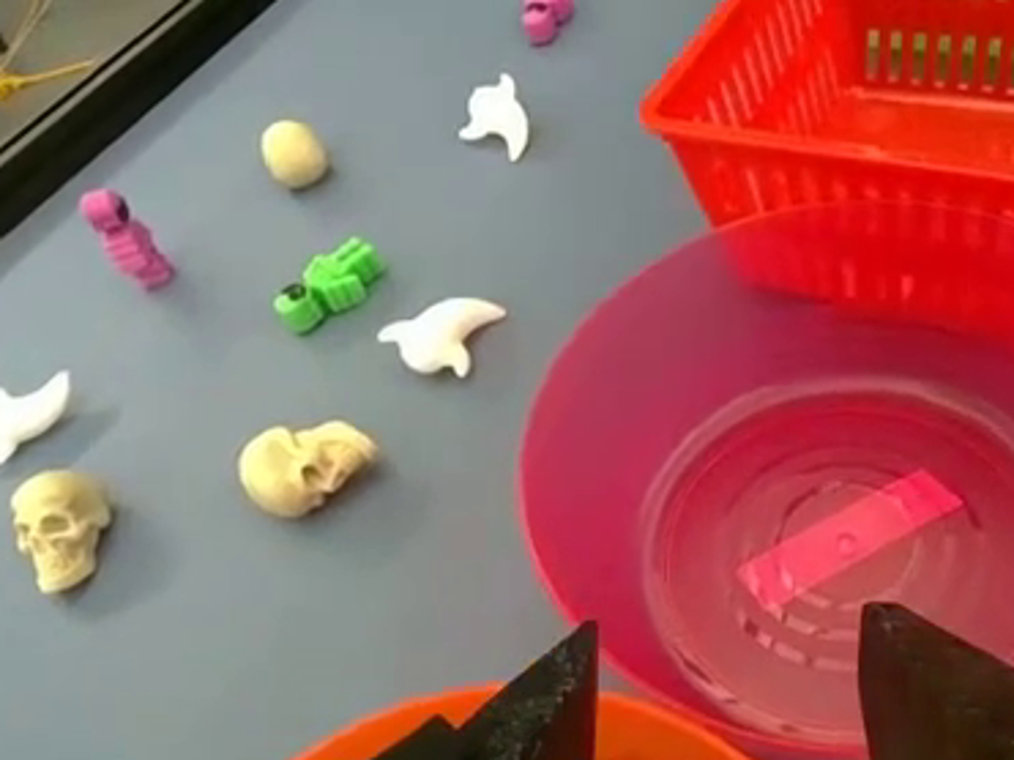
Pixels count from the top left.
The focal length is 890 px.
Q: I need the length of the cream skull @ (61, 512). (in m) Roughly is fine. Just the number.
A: 0.03
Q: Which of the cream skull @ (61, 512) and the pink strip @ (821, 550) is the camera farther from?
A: cream skull
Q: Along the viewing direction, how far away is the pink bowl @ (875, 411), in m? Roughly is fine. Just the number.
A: 0.21
